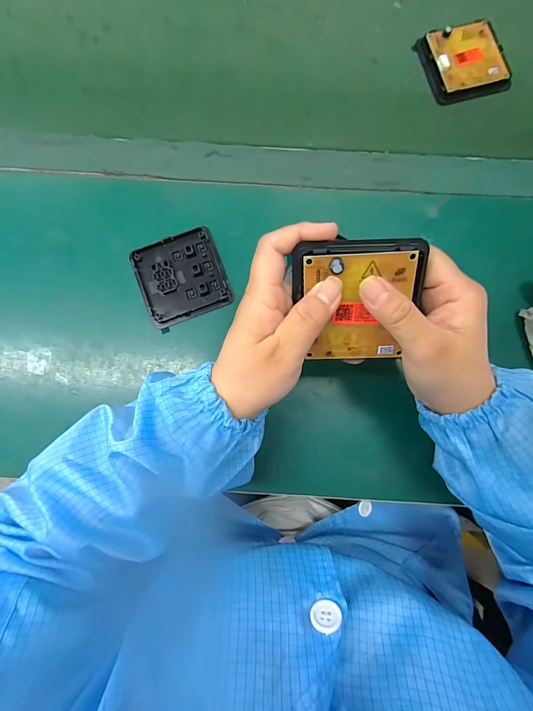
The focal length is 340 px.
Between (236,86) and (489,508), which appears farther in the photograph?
(236,86)

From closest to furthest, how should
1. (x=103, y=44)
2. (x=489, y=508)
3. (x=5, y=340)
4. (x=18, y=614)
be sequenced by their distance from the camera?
(x=18, y=614), (x=489, y=508), (x=5, y=340), (x=103, y=44)

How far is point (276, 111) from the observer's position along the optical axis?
35.9 centimetres

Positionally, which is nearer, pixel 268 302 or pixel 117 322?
pixel 268 302

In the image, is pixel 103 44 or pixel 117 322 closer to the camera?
pixel 117 322

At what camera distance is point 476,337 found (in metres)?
0.208

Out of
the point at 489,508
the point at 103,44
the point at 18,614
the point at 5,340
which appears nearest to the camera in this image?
the point at 18,614

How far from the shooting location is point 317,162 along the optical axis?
34.0cm

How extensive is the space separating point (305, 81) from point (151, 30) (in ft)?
0.597

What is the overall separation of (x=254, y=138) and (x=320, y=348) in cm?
25.4

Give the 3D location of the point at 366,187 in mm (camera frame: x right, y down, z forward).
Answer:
(101, -168, 342)

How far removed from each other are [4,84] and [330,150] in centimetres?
34.1

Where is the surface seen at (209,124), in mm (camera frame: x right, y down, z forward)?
(-61, -247, 363)

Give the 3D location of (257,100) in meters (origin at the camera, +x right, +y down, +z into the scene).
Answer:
(-0.010, -0.273, 0.365)

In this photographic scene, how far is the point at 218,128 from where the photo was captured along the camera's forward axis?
36.1 cm

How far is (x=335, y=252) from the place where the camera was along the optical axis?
0.204m

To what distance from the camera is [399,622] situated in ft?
0.735

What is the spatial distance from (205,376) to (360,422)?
169mm

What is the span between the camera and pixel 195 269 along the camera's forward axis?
0.326m

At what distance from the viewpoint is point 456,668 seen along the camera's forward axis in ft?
0.666

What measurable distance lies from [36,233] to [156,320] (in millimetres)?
153

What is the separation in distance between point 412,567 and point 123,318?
15.88 inches

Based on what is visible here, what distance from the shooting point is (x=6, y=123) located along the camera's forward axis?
1.135ft
